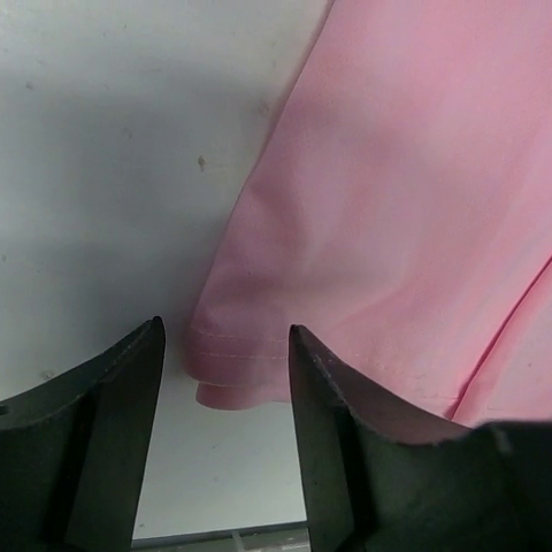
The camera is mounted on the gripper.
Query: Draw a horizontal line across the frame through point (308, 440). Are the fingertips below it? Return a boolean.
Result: False.
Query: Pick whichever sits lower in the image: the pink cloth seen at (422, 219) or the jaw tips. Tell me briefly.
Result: In the image, the jaw tips appear lower than the pink cloth seen at (422, 219).
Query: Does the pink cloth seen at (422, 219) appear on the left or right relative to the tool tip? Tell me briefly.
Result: Compared with the jaws, the pink cloth seen at (422, 219) is off to the right.
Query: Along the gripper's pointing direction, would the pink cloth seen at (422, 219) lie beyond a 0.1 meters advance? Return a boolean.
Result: false
